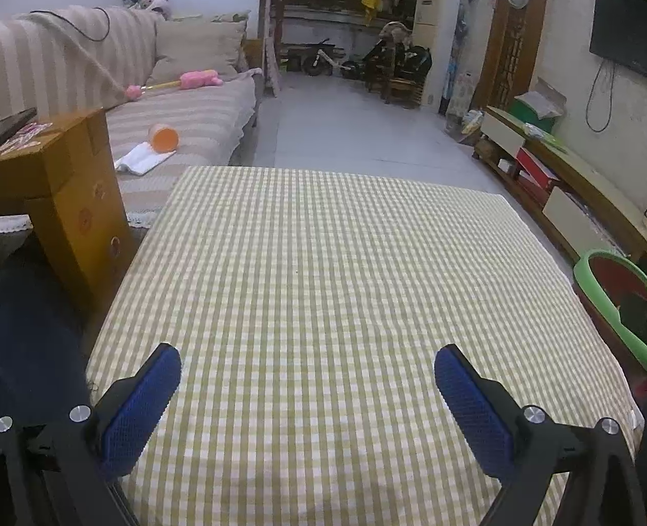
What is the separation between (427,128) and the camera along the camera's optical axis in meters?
2.388

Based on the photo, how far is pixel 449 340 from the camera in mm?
264

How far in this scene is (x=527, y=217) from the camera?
1450mm

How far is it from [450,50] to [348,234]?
10.587 feet

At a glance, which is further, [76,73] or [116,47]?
[116,47]

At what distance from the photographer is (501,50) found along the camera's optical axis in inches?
71.70

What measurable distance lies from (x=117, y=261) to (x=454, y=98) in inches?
130.40

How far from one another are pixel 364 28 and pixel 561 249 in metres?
4.209

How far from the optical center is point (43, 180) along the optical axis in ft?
0.539

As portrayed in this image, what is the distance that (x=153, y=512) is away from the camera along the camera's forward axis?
0.417 ft

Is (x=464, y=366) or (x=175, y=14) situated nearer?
(x=464, y=366)

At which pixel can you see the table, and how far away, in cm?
(334,274), 30.7 cm

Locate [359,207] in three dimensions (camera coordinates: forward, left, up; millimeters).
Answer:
(407, -48, 72)

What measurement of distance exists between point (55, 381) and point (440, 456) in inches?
11.16

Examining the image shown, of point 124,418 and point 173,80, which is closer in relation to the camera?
point 124,418

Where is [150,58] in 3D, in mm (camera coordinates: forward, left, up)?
(1158, 850, 1023)

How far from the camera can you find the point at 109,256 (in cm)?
28.4

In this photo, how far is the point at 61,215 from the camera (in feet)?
0.625
